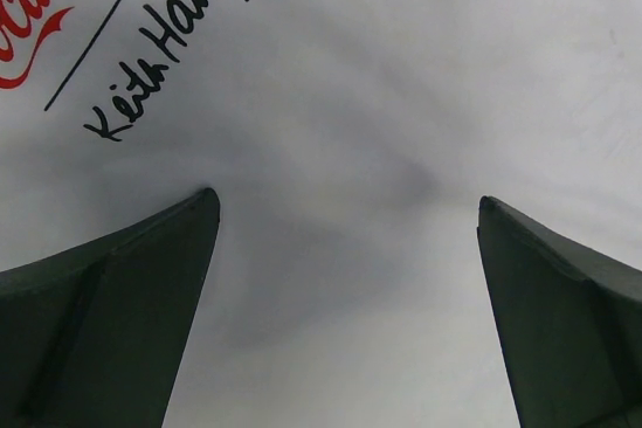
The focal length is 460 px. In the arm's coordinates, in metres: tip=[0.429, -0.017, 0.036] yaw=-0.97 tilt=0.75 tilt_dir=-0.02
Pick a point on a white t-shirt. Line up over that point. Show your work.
White t-shirt: at (358, 50)
Going straight down, the gripper lands at: (316, 181)
Error right in the picture ≈ 0.016 m
Error up in the picture ≈ 0.048 m
Picture right, in the arm's axes = (cos(yaw), sin(yaw)) = (cos(-0.97), sin(-0.97)) = (0.565, -0.825)
Picture up, in the arm's axes = (-sin(yaw), cos(yaw)) = (0.825, 0.565)
Move = error right · picture right + error up · picture up = 0.016 · (0.565, -0.825) + 0.048 · (0.825, 0.565) = (0.049, 0.014) m
Target = tip + move = (0.429, -0.017) + (0.049, 0.014) = (0.478, -0.003) m
Distance to move = √(0.049² + 0.014²) = 0.051 m
Already lined up (within 0.02 m)? 0.051 ≥ 0.02, so no
